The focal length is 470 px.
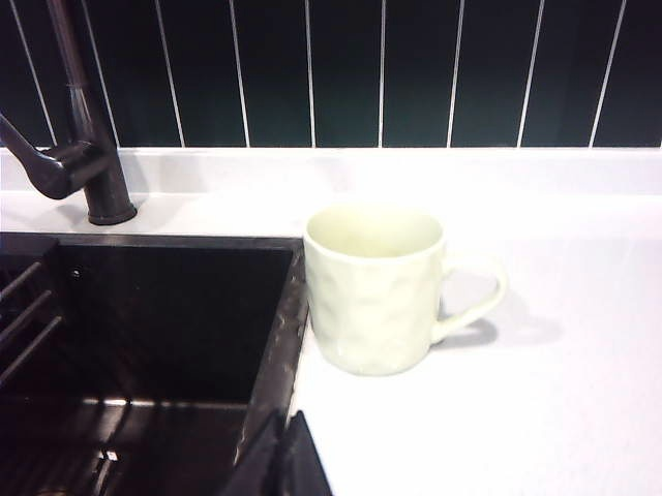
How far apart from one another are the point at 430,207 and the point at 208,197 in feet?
0.871

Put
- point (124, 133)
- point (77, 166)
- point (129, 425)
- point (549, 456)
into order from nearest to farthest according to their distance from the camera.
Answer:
point (549, 456) → point (77, 166) → point (129, 425) → point (124, 133)

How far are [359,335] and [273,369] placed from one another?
0.211 feet

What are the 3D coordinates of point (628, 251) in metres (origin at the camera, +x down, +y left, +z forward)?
(0.005, -0.270, 0.438)

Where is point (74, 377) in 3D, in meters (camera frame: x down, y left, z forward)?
(0.148, 0.295, 0.532)

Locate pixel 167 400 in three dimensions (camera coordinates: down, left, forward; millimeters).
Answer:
(173, 191, 531)

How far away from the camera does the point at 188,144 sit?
1.839 feet

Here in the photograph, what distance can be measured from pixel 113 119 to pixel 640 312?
1.851 ft

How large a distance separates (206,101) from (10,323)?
0.974 ft

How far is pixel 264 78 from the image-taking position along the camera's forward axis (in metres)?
0.516

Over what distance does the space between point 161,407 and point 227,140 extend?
1.021 feet

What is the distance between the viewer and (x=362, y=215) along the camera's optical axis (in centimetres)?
32.7

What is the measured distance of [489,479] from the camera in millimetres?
240

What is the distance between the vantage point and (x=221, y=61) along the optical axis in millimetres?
511

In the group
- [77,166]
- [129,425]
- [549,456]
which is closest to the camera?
[549,456]

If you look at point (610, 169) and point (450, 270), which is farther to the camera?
point (610, 169)

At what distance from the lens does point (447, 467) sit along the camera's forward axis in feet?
0.810

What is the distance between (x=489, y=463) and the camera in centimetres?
24.8

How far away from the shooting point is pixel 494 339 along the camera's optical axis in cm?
33.4

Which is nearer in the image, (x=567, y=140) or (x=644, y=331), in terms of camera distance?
(x=644, y=331)

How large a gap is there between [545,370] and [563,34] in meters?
0.353

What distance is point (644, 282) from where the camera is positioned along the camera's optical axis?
392mm

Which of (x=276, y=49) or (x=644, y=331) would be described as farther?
(x=276, y=49)
